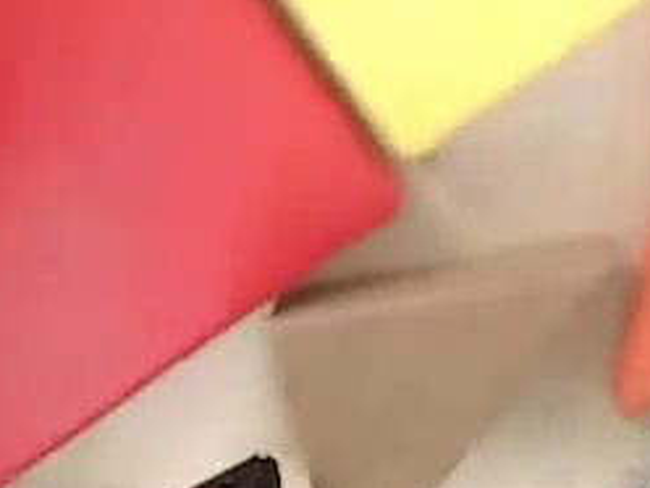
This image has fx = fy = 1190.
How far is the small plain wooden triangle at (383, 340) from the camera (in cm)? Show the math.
Physical size ≈ 2.5 cm
Edges: (319, 279), (484, 437)
Size in the image = √((484 - 319)² + (437 - 279)²) = 228 px
Distance = focal length · physical size / size in the image = 1190 · 2.5 / 228 = 13.0 cm
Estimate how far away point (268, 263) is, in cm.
12.6
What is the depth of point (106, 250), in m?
0.128
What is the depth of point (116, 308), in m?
0.130
